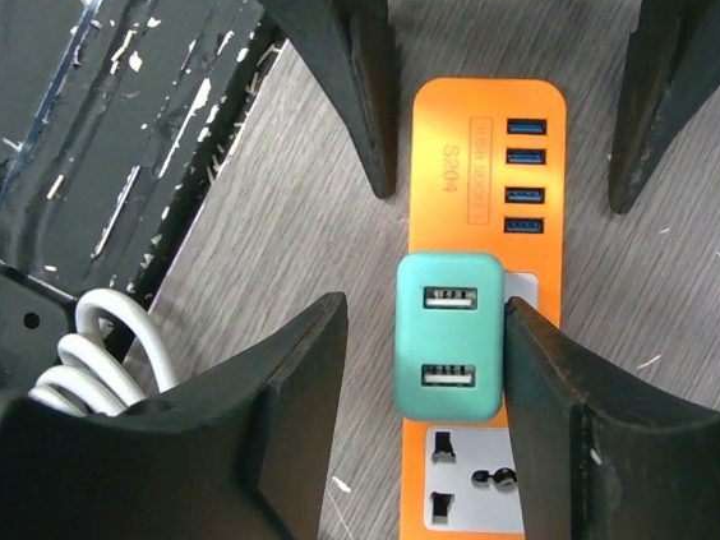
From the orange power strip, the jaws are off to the left as seen in the photo.
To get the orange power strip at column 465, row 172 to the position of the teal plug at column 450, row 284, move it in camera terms 0.6 cm left, 3.1 cm down and 4.6 cm back.
